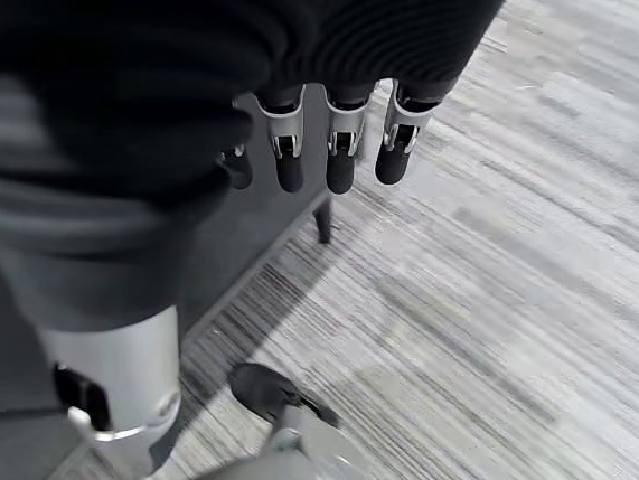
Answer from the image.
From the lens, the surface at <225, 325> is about 61.2 cm away.
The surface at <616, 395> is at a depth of 50.2 cm.
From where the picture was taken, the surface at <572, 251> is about 60.5 cm away.
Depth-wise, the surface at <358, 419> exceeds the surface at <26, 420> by 29.4 cm.
